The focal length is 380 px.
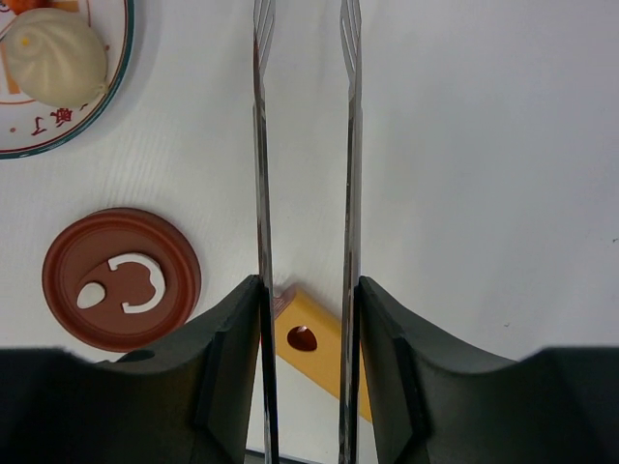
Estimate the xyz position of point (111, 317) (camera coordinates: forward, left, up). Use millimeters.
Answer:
(294, 158, -64)

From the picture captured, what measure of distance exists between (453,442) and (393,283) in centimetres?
27.3

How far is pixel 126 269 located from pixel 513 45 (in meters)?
0.34

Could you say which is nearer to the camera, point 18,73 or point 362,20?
point 18,73

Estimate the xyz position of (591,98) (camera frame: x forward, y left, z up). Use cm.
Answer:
(30.5, -22.6, 11.2)

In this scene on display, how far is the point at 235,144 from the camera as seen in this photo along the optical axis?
11.35 inches

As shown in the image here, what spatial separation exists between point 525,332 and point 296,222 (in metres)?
0.24

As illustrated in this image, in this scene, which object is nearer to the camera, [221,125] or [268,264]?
[221,125]

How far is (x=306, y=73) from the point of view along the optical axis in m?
0.28

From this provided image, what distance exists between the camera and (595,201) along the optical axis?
32.5 centimetres

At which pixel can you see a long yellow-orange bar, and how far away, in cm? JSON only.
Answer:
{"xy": [314, 338], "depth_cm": 30.5}

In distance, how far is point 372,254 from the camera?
318mm

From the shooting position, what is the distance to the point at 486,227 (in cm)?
32.2

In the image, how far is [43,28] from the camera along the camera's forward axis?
22.3 centimetres

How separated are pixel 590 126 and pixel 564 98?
0.112ft

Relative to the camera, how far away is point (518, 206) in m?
0.32

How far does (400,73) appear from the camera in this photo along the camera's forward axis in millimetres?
287

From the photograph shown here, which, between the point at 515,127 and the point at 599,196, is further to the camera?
the point at 599,196
